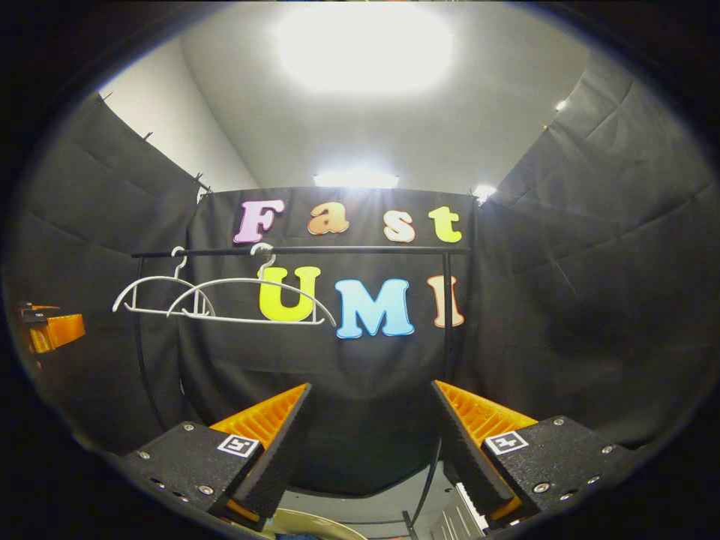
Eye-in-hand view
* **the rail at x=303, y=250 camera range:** 0.50m.
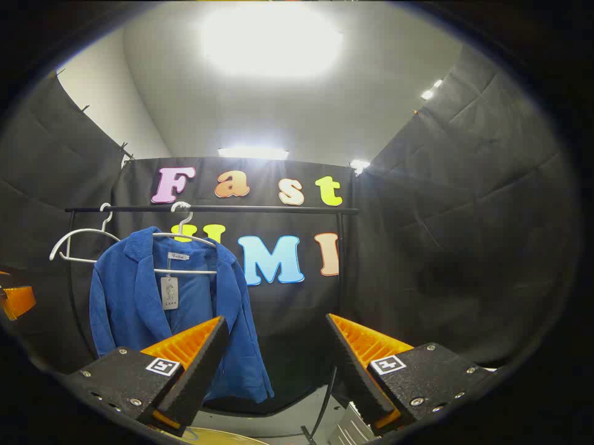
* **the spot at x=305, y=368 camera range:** 0.83m.
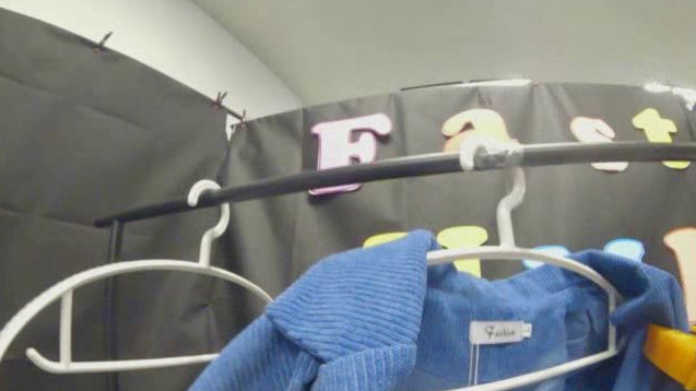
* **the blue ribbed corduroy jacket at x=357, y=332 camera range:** 0.12m.
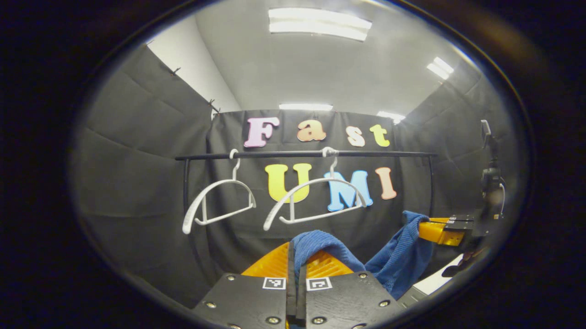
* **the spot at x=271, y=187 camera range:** 0.96m.
